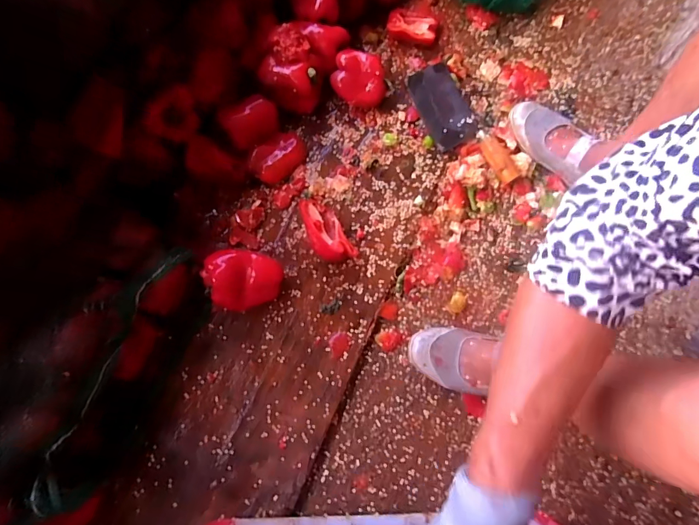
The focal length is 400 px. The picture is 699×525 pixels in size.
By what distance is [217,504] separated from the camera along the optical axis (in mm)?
571

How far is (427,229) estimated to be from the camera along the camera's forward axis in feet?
2.184

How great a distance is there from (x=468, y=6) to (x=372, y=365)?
0.705 meters

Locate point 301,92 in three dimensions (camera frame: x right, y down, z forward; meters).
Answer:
(-0.080, -0.285, 0.669)

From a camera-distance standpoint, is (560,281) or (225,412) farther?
(225,412)

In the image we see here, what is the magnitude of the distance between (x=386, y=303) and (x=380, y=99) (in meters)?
0.354

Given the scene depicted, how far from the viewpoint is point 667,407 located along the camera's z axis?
0.848 feet

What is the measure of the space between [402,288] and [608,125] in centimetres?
47.4

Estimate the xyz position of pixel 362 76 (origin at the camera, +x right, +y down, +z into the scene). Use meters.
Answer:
(0.022, -0.312, 0.673)

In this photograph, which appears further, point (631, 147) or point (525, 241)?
point (525, 241)

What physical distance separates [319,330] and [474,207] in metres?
0.330

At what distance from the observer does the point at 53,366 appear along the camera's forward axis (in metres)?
0.484

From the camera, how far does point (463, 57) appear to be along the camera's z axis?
752mm

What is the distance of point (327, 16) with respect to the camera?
2.263 feet

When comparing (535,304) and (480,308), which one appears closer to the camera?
(535,304)

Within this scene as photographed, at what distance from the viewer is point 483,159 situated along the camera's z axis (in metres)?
0.685

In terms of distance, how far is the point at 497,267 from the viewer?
25.83 inches

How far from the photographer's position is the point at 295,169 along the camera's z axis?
2.246 ft

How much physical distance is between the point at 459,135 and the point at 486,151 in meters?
0.055

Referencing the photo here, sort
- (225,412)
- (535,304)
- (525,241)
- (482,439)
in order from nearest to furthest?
(482,439) < (535,304) < (225,412) < (525,241)

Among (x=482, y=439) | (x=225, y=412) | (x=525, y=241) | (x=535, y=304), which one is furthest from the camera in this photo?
(x=525, y=241)

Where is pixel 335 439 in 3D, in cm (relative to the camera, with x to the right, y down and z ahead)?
(-2.1, 26.9, 60.9)

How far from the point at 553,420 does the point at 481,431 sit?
0.044 meters
